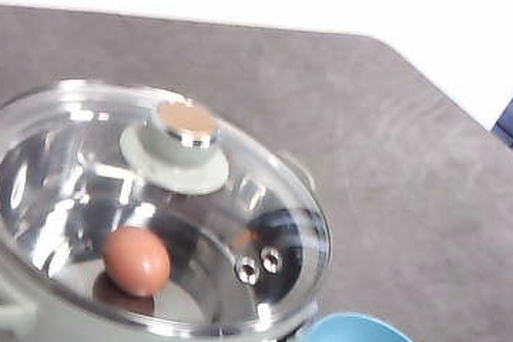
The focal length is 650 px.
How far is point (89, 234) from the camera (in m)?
0.488
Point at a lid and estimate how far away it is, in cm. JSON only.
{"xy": [74, 160], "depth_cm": 45.1}
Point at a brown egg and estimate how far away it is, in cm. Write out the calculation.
Location: (138, 265)
Opposite edges: (136, 227), (136, 295)
Apparent size = 295 - 227 = 68 px
True size ~ 4.9 cm
Depth = focal length * true size / apparent size = 650 * 4.9 / 68 = 46.8 cm
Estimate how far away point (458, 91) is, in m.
1.553
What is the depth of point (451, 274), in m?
0.734
